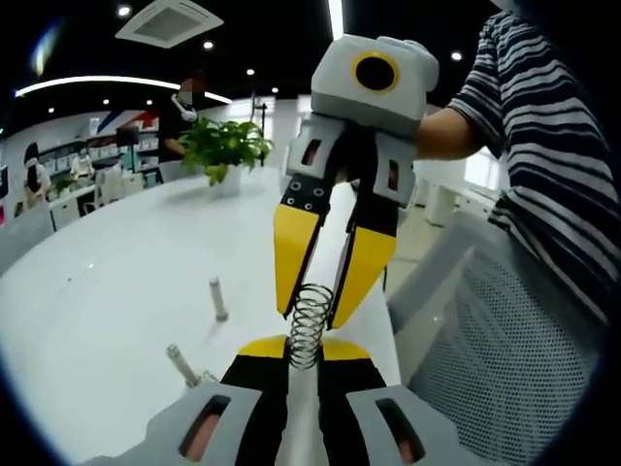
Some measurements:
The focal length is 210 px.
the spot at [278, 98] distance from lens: 394 cm
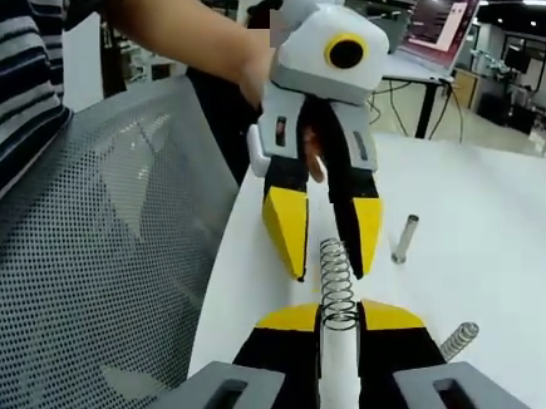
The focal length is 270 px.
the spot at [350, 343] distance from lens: 19 cm
